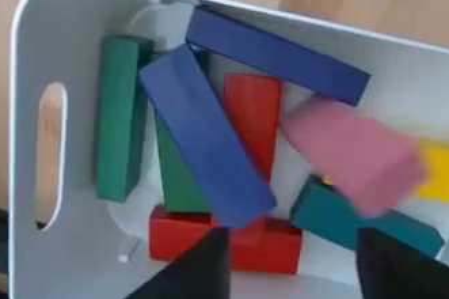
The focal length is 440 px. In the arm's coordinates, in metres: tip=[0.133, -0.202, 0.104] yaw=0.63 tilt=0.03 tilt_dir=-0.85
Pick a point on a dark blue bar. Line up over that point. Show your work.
Dark blue bar: at (235, 188)
Where the gripper would land: (272, 140)
Error right in the picture ≈ -0.017 m
Error up in the picture ≈ -0.016 m
Picture right, in the arm's axes = (cos(yaw), sin(yaw)) = (cos(0.63), sin(0.63)) = (0.808, 0.589)
Picture up, in the arm's axes = (-sin(yaw), cos(yaw)) = (-0.589, 0.808)
Move = error right · picture right + error up · picture up = -0.017 · (0.808, 0.589) + (-0.016) · (-0.589, 0.808) = (-0.004, -0.023) m
New position = tip + move = (0.133, -0.202) + (-0.004, -0.023) = (0.129, -0.225) m
Length of the move = √((-0.004)² + (-0.023)²) = 0.023 m
Already lined up (within 0.02 m)? 0.023 ≥ 0.02, so no
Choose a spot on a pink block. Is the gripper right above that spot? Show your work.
Pink block: at (346, 139)
Where the gripper would land: (272, 140)
Error right in the picture ≈ 0.027 m
Error up in the picture ≈ 0.008 m
Picture right, in the arm's axes = (cos(yaw), sin(yaw)) = (cos(0.63), sin(0.63)) = (0.808, 0.589)
Picture up, in the arm's axes = (-sin(yaw), cos(yaw)) = (-0.589, 0.808)
Move = error right · picture right + error up · picture up = 0.027 · (0.808, 0.589) + 0.008 · (-0.589, 0.808) = (0.017, 0.022) m
New position = tip + move = (0.133, -0.202) + (0.017, 0.022) = (0.150, -0.180) m
Length of the move = √(0.017² + 0.022²) = 0.028 m
Lined up (within 0.02 m)? 0.028 ≥ 0.02, so no
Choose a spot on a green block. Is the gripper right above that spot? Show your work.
Green block: at (126, 50)
Where the gripper would land: (272, 140)
Error right in the picture ≈ -0.061 m
Error up in the picture ≈ 0.038 m
Picture right, in the arm's axes = (cos(yaw), sin(yaw)) = (cos(0.63), sin(0.63)) = (0.808, 0.589)
Picture up, in the arm's axes = (-sin(yaw), cos(yaw)) = (-0.589, 0.808)
Move = error right · picture right + error up · picture up = -0.061 · (0.808, 0.589) + 0.038 · (-0.589, 0.808) = (-0.072, -0.005) m
New position = tip + move = (0.133, -0.202) + (-0.072, -0.005) = (0.061, -0.207) m
Length of the move = √((-0.072)² + (-0.005)²) = 0.072 m
Lined up (within 0.02 m)? 0.072 ≥ 0.02, so no
